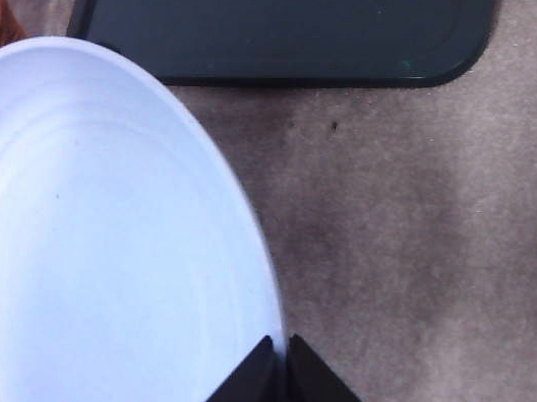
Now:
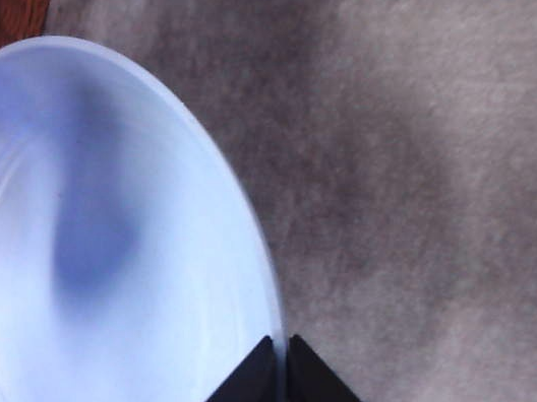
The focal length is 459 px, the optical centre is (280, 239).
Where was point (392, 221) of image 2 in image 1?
[336, 322]
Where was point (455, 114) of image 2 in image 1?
[384, 229]
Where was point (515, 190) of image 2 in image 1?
[437, 296]
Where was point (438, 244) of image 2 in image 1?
[376, 343]
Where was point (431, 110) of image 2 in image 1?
[365, 225]
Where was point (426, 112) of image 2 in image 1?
[361, 226]
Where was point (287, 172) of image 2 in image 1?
hidden
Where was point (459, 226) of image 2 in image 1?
[393, 328]
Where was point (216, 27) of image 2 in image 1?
hidden
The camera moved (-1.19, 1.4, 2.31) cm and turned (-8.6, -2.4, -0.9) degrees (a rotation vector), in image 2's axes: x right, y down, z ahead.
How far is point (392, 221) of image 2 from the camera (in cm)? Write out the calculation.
Same point in image 1: (336, 322)
Lens distortion: small
Without the rotation = (336, 322) rotated by (8.6, 2.4, 0.9) degrees = (354, 253)
Parallax in x = 354 − 392 = -38 px
Pixels from centre = 354 − 280 = 74 px
Depth = (focal length × move right − pixels from centre × move ahead) ÷ parallax = (459 × (-1.19) − 74 × 2.31) ÷ (-38) = (-546.21 − 170.94) ÷ (-38) = -717.15 ÷ (-38) = 18.9 cm
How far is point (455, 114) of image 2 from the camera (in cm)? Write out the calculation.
Same point in image 1: (384, 229)
Lens distortion: small
Without the rotation = (384, 229) rotated by (8.6, 2.4, 0.9) degrees = (407, 161)
Parallax in x = 407 − 455 = -48 px
Pixels from centre = 407 − 280 = 127 px
Depth = (focal length × move right − pixels from centre × move ahead) ÷ parallax = (459 × (-1.19) − 127 × 2.31) ÷ (-48) = (-546.21 − 293.37) ÷ (-48) = -839.58 ÷ (-48) = 17.5 cm
